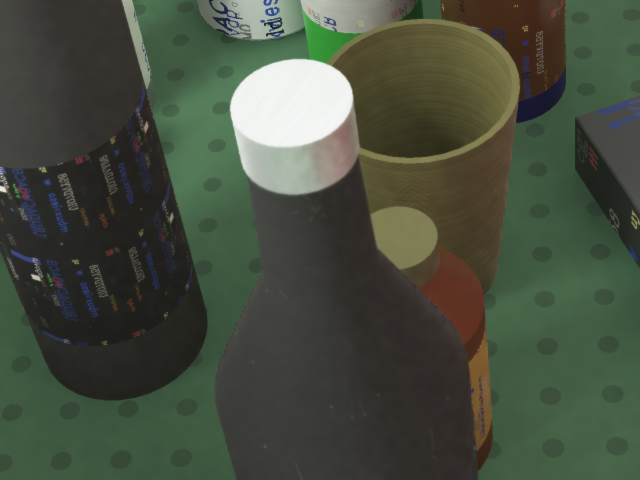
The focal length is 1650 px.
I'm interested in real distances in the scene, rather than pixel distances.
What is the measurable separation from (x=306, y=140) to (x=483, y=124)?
1.079 feet

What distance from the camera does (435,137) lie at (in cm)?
73.5

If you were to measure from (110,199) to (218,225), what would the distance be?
0.502 feet

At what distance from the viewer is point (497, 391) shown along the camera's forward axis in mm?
705

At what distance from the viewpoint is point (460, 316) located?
2.005 ft

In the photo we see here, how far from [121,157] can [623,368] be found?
235 millimetres

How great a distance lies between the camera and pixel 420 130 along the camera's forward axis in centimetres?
73.3

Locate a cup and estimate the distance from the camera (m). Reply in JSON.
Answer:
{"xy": [431, 114], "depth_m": 0.726}

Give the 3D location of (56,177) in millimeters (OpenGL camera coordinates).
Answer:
(-98, 23, -616)

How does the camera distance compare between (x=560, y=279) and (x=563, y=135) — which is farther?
(x=563, y=135)

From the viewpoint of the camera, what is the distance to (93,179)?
62.4cm

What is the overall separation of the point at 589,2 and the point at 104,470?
35.4cm

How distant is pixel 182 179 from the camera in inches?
31.78

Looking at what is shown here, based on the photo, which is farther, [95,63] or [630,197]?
[630,197]

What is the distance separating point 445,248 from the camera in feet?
2.271

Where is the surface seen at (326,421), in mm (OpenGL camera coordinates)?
(2, -50, -456)

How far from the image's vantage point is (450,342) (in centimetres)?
48.0

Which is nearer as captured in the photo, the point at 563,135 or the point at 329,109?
the point at 329,109
